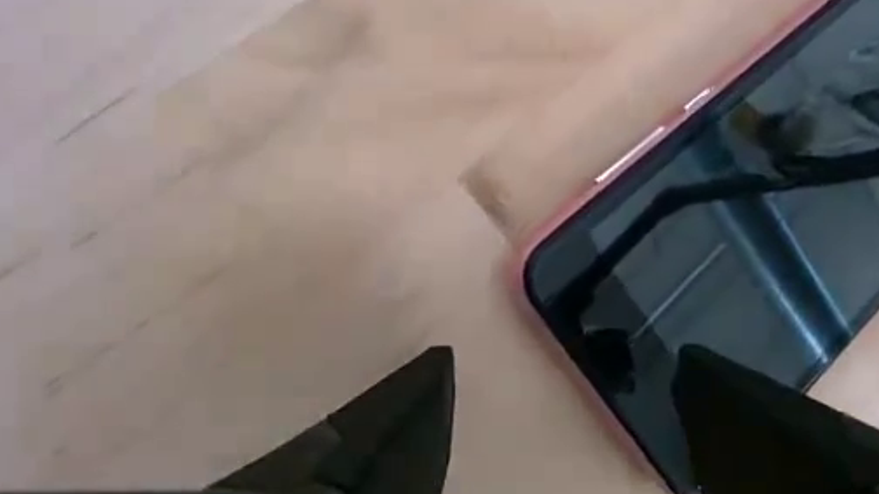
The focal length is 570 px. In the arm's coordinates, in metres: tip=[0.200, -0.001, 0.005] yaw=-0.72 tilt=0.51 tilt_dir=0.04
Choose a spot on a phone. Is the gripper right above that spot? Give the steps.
Phone: pixel (735, 247)
Going straight down, the gripper lands at: (545, 359)
Gap right in the picture ≈ 0.046 m
Gap up in the picture ≈ 0.025 m
Picture right, in the arm's axes = (cos(yaw), sin(yaw)) = (cos(-0.72), sin(-0.72)) = (0.752, -0.659)
Picture up, in the arm's axes = (-sin(yaw), cos(yaw)) = (0.659, 0.752)
Move = gap right × picture right + gap up × picture up = 0.046 × (0.752, -0.659) + 0.025 × (0.659, 0.752) = (0.051, -0.012) m
Target = tip + move = (0.200, -0.001) + (0.051, -0.012) = (0.251, -0.013) m
Length of the move = √(0.051² + (-0.012)²) = 0.052 m
Lined up (within 0.02 m)? 0.052 ≥ 0.02, so no
